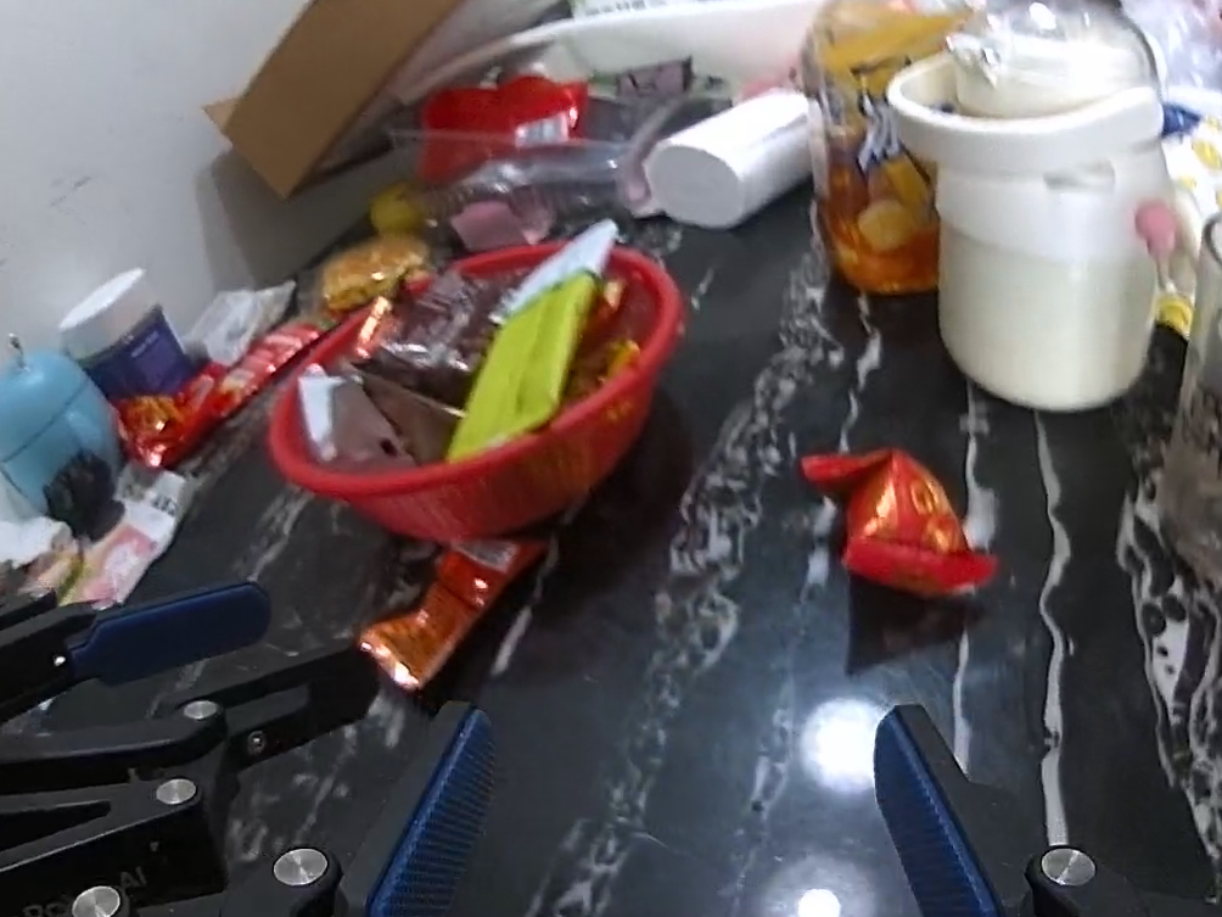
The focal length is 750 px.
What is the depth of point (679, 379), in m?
0.348
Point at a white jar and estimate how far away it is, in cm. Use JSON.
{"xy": [1048, 236], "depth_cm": 22.2}
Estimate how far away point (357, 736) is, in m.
0.233
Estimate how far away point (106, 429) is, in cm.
36.7
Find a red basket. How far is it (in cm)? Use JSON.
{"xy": [458, 504], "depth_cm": 25.1}
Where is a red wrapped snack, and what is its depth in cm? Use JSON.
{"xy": [908, 516], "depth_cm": 21.7}
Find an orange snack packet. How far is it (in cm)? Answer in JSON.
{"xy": [446, 608], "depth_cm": 24.9}
